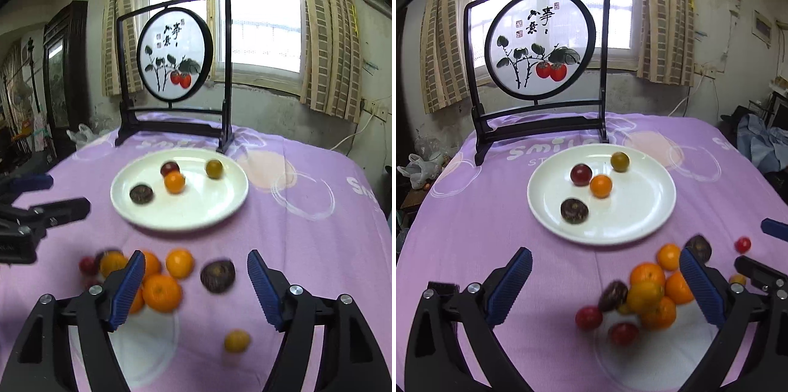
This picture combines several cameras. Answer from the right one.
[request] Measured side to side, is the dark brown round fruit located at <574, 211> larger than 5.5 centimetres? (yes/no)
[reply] no
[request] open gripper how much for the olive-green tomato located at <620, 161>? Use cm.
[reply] 3.8 centimetres
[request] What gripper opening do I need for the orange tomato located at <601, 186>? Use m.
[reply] 0.038 metres
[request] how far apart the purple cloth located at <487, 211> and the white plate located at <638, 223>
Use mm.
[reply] 270 millimetres
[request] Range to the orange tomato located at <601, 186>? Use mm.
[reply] 306 millimetres
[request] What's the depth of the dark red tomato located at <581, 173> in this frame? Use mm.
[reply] 324 millimetres
